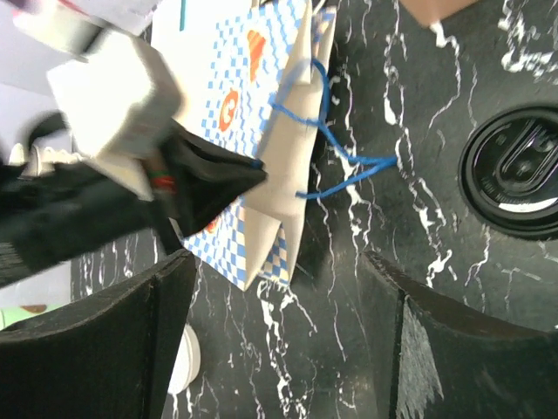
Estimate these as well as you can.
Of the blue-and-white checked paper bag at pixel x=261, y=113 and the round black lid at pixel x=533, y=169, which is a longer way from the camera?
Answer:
The blue-and-white checked paper bag.
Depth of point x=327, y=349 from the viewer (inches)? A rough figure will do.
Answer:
14 inches.
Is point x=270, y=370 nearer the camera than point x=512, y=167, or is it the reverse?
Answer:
Point x=512, y=167.
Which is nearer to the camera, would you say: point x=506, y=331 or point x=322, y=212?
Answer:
Point x=506, y=331.
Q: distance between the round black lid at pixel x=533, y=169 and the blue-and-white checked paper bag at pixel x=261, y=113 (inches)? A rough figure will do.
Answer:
10 inches.
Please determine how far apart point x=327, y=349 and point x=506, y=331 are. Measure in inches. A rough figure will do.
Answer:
12 inches.
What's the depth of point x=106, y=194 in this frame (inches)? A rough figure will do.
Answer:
9 inches.
